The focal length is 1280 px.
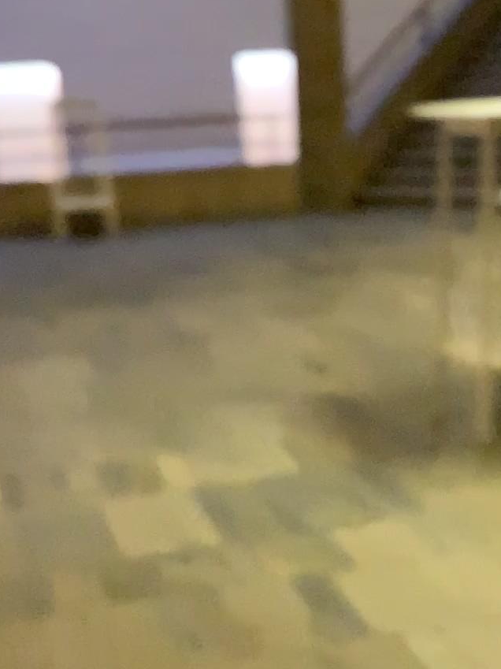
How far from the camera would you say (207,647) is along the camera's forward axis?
122 inches

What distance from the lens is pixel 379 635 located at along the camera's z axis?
3.09 m

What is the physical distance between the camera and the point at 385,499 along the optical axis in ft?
13.4

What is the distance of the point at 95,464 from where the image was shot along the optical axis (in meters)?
4.63

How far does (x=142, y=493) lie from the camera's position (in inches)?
169

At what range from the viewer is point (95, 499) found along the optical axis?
4255 millimetres

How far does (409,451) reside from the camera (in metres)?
4.54

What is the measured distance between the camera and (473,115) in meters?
4.47
